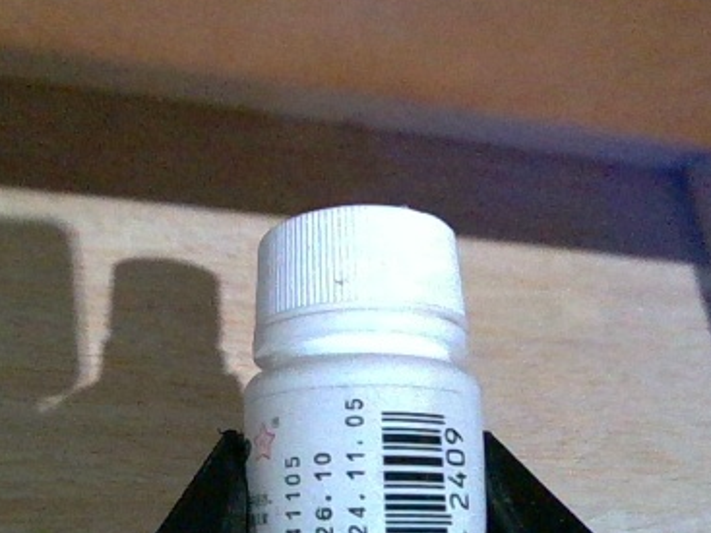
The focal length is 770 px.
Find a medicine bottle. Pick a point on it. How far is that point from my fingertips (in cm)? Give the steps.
Where the fingertips would meet: pixel (351, 463), depth ≈ 10.0 cm
Medicine bottle: pixel (359, 477), depth ≈ 8.0 cm
Forward = object depth − fingertip depth = 8.0 − 10.0 = -2.0 cm
Right of the fingertips ≈ -0.1 cm
Down from the fingertips ≈ -0.3 cm
Straight-line distance = √(forward² + right² + down²) = √((-2.0)² + (-0.1)² + (-0.3)²) = 2.0 cm
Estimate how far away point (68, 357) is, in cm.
18.5
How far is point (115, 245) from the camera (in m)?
0.201
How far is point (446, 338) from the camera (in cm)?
9.1
